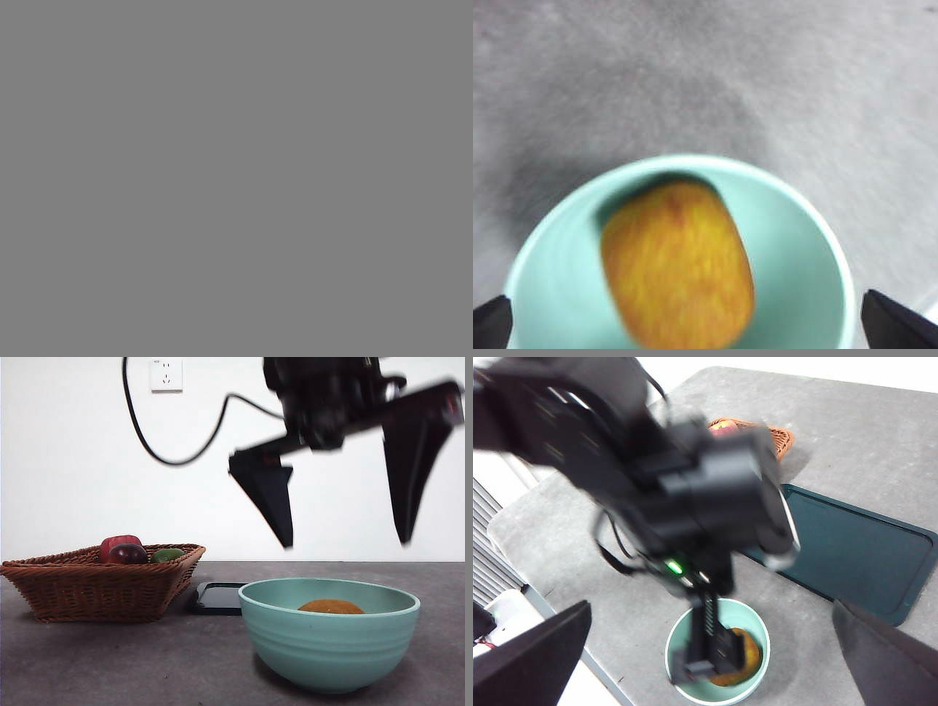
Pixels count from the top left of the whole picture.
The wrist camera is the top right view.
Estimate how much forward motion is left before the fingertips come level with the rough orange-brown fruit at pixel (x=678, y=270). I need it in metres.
About 0.044m
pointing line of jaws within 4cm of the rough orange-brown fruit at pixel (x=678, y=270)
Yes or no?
Yes
